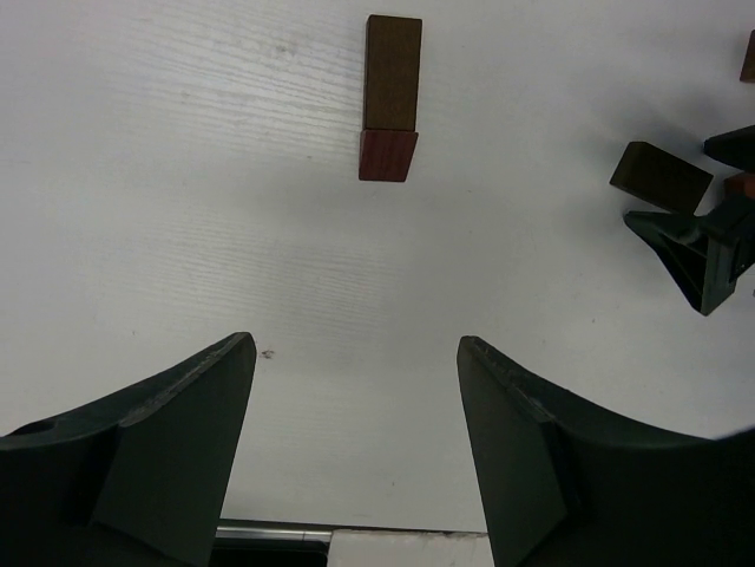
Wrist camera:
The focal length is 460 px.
(1) Putting the wood block tower and the dark block @ x=661, y=178 in a lunchbox without changing their sideways order in the image, on which side does the dark block @ x=661, y=178 end up: left or right?
[A] right [B] left
Solution: [A]
(2) Shove the dark block @ x=661, y=178 toward the wood block tower: does it go right or left in this picture?
[A] left [B] right
Solution: [A]
